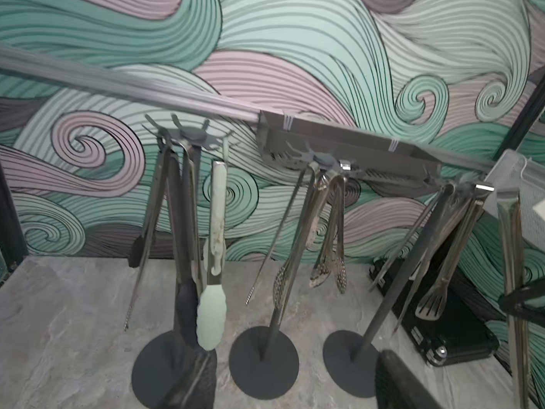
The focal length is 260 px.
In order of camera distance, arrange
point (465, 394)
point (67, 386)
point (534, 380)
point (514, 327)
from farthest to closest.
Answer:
point (534, 380), point (465, 394), point (67, 386), point (514, 327)

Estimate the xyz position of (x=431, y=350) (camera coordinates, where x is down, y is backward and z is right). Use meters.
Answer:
(0.314, -0.559, 0.368)

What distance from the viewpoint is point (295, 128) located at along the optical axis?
1.835 feet

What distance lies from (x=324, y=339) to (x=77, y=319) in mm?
502

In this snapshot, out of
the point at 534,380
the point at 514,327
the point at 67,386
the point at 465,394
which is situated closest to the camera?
the point at 514,327

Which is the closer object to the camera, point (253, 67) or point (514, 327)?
point (514, 327)

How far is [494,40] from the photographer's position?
566mm

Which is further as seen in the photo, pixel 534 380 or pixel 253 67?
pixel 534 380

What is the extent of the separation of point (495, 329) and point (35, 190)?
1.213m

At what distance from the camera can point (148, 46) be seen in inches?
19.58

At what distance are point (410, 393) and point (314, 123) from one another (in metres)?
0.539

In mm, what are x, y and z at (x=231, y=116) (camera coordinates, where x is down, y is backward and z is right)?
(-178, -582, -86)

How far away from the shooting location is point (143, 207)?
64.9 cm

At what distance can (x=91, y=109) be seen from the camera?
532 millimetres

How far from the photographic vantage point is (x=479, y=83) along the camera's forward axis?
2.002ft

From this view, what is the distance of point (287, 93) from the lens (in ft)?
1.850

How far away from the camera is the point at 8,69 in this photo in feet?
1.561

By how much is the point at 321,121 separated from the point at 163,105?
1.098 ft

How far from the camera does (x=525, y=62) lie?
1.967 ft

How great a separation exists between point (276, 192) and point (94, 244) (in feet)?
1.509

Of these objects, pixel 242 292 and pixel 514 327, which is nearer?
pixel 514 327

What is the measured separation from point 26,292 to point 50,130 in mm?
299

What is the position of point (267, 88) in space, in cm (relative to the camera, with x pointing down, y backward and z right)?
(-22.7, -55.5, -0.8)
